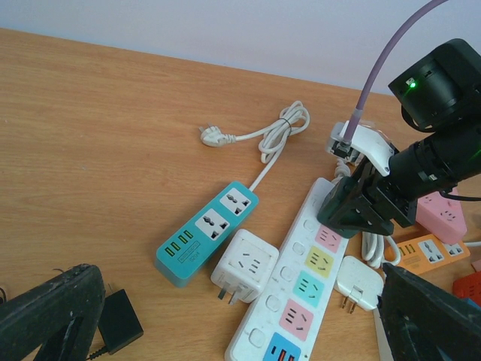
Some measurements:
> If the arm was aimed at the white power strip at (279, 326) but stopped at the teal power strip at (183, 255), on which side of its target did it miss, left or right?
left
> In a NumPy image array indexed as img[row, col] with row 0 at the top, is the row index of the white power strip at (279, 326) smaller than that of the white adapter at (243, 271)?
no
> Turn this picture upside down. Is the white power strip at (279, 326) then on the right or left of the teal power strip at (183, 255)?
left
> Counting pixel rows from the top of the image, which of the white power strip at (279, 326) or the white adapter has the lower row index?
the white adapter
